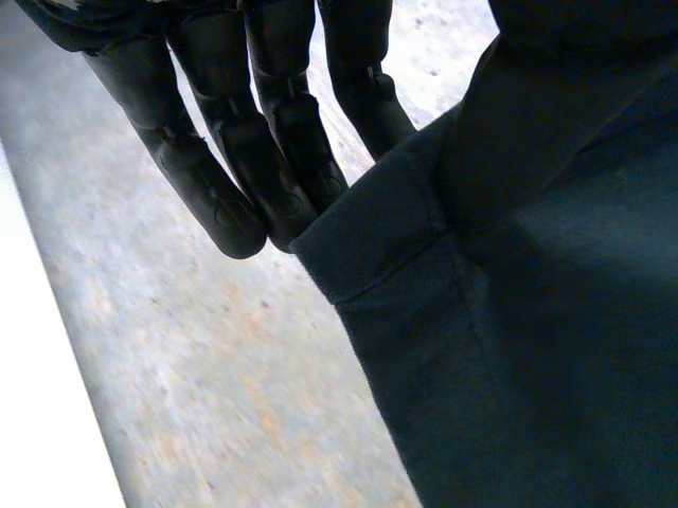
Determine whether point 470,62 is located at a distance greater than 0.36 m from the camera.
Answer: Yes
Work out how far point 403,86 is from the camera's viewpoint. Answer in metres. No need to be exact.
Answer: Looks like 0.79 m.
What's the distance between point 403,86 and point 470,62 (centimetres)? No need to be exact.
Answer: Roughly 13 cm.
